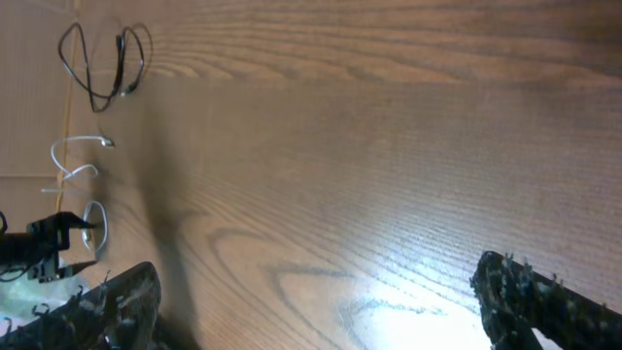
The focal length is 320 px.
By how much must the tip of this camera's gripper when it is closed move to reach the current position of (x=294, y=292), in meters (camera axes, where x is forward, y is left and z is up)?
(0.239, 0.014, -0.091)

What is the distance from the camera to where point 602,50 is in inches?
7.63

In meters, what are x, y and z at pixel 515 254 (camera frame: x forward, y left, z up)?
(0.219, -0.145, -0.057)

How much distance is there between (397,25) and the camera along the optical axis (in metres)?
0.271

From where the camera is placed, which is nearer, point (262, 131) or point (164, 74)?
point (262, 131)

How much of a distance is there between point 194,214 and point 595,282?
1.373 ft

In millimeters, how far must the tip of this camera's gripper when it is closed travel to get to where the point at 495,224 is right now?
189

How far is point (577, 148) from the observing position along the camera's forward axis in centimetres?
20.0

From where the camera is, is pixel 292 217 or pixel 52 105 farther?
pixel 52 105

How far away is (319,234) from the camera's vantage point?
0.317 m

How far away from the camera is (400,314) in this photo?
0.874 ft

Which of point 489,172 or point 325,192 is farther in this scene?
point 325,192

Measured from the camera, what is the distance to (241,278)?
384 mm

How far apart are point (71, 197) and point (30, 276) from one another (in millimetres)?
236

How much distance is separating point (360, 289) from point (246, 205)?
166 millimetres

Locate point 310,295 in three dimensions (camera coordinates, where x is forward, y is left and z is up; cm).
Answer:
(32.2, -0.2, -12.4)

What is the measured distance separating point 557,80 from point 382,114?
12.3 centimetres

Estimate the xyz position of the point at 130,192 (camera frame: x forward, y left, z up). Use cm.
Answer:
(55.8, 31.5, -3.3)

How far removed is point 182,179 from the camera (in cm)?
46.1

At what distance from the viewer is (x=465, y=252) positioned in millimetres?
238

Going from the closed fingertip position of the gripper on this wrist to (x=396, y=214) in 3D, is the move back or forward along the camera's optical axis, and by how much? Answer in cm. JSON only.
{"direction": "forward", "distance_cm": 17.6}

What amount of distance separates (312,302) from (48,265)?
1.645 feet

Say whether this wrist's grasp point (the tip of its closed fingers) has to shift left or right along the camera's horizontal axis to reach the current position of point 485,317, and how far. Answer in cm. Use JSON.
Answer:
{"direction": "right", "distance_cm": 5.2}

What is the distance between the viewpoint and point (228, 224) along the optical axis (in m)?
0.399

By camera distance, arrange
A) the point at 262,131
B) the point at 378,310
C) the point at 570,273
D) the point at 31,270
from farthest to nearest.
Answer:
the point at 31,270
the point at 262,131
the point at 378,310
the point at 570,273

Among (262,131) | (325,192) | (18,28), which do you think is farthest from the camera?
(18,28)

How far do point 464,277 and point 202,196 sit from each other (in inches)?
12.98
